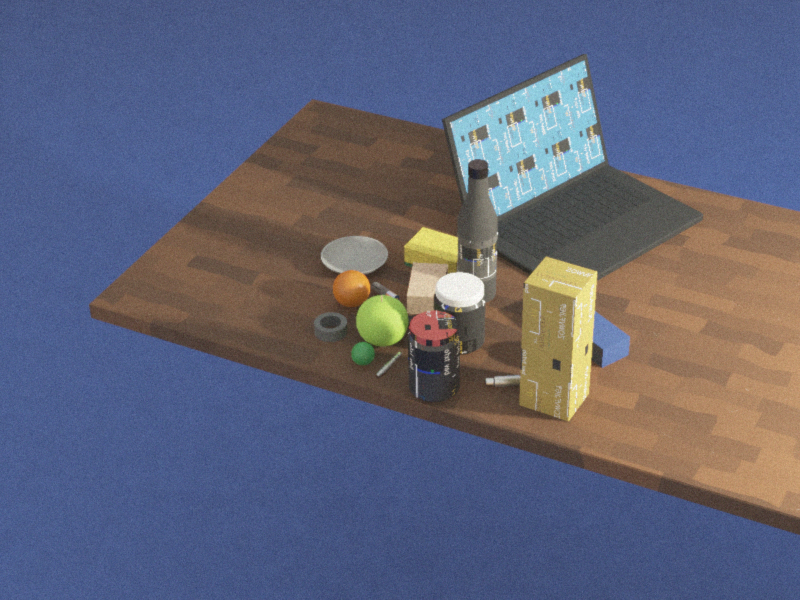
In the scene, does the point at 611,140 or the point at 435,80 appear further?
the point at 435,80

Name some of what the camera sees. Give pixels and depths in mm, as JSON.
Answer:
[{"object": "ball", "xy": [363, 353], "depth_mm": 2290}]

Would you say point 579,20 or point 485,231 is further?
point 579,20

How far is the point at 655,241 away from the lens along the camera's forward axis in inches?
99.90

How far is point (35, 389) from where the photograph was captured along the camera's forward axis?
3.60 m

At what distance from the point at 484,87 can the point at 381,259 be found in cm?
229.4

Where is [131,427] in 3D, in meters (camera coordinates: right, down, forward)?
(-0.591, 0.281, 3.491)

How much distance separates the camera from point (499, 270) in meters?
2.50

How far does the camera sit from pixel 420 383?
87.47 inches

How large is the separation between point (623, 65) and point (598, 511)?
6.412 ft

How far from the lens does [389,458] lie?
339.4 cm

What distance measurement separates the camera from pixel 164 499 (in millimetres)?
3303

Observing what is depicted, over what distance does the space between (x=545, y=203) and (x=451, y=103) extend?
2.05 metres

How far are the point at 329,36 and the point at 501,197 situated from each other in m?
2.53

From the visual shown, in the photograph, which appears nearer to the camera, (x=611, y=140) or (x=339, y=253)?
(x=339, y=253)

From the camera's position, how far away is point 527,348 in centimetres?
216.8

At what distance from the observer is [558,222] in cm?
258.7

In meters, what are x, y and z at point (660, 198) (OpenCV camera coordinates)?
(0.433, -0.169, 2.640)
